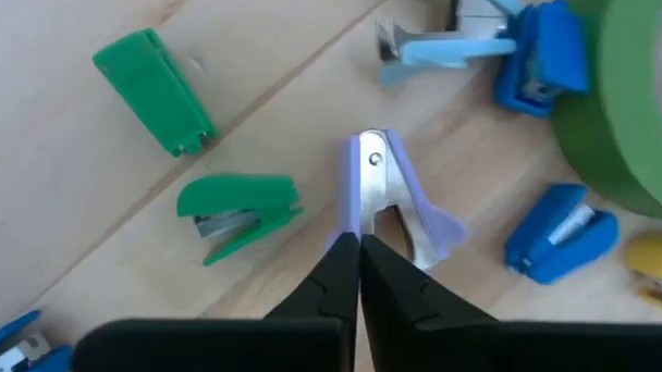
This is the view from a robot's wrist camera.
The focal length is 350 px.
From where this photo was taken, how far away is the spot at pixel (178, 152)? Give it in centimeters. 12 centimeters
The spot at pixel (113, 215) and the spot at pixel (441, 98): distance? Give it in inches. 5 inches
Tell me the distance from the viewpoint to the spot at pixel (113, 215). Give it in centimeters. 13 centimeters
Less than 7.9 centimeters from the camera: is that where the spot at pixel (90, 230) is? no
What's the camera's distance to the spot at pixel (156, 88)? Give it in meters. 0.10 meters
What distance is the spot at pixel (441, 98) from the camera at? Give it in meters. 0.14 meters
